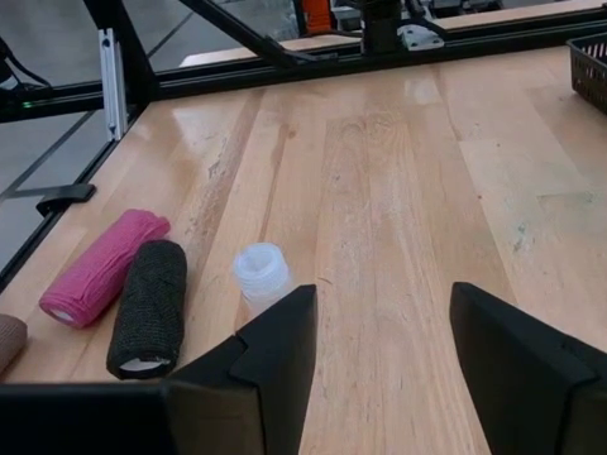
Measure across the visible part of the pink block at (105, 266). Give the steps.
Real size: about 10.8 cm
Endpoints: (57, 319), (154, 213)
Size in pixels = sqrt((154 - 57)^2 + (319 - 213)^2) = 144 px
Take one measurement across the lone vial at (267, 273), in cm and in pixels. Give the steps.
Real size: about 3.3 cm
Endpoints: (238, 286), (288, 265)
Size in pixels = sqrt((288 - 238)^2 + (286 - 265)^2) = 54 px
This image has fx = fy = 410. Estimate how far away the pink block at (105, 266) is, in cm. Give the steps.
Depth = focal length * real size / size in pixels = 410 * 10.8 / 144 = 30.8 cm
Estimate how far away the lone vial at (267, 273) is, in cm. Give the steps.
Depth = focal length * real size / size in pixels = 410 * 3.3 / 54 = 25.1 cm
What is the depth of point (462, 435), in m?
0.218
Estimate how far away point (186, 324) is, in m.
0.299
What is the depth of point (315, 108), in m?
0.526
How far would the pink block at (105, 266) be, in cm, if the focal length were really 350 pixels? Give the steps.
Depth = focal length * real size / size in pixels = 350 * 10.8 / 144 = 26.3 cm
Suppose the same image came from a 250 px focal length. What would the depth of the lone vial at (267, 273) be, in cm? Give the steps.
Depth = focal length * real size / size in pixels = 250 * 3.3 / 54 = 15.3 cm
